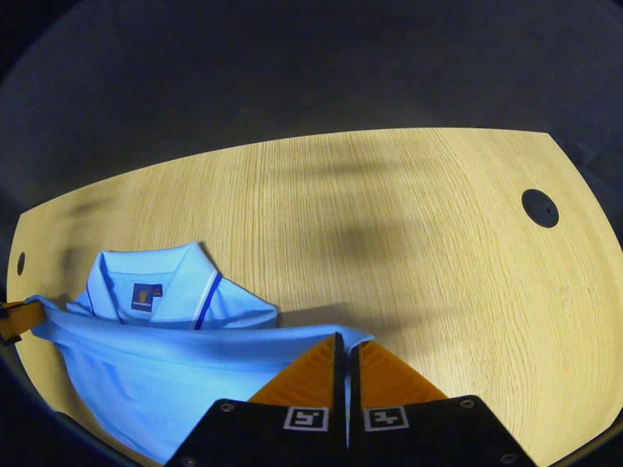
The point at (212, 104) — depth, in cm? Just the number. 21.5
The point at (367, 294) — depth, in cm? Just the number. 19.1
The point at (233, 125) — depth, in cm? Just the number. 25.4
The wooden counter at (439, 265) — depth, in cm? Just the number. 19.5
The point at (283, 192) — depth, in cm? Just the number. 25.4
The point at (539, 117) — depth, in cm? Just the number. 23.0
